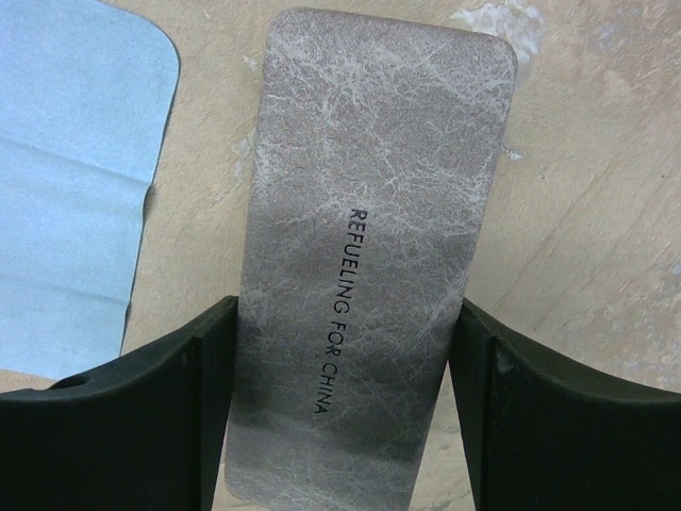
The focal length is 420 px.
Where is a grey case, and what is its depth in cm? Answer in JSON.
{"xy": [384, 112], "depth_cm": 11.0}
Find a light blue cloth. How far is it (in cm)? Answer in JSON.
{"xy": [88, 69], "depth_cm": 13.2}
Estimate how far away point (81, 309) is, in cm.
15.5
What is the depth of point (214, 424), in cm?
11.4
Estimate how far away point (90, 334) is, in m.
0.159
